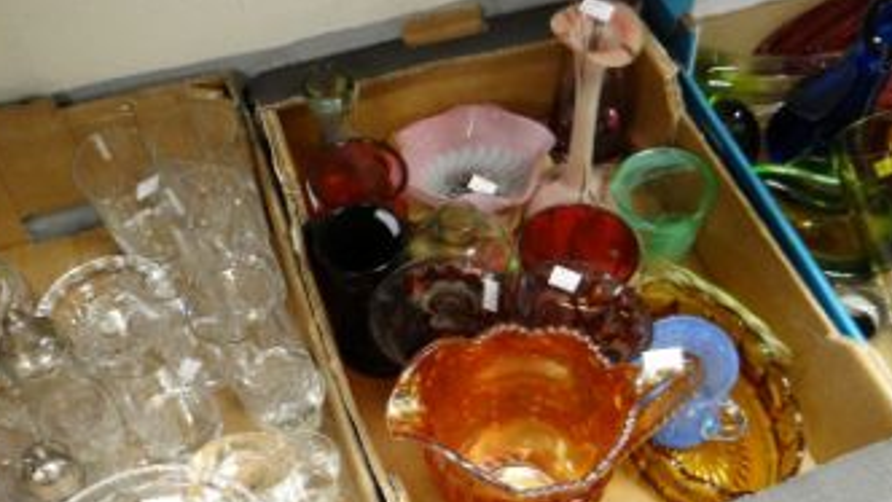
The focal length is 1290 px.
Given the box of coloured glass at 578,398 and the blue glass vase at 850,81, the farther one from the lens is the blue glass vase.
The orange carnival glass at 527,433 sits 85.5 cm from the camera.
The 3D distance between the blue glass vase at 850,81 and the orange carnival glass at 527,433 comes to 37.6 cm.
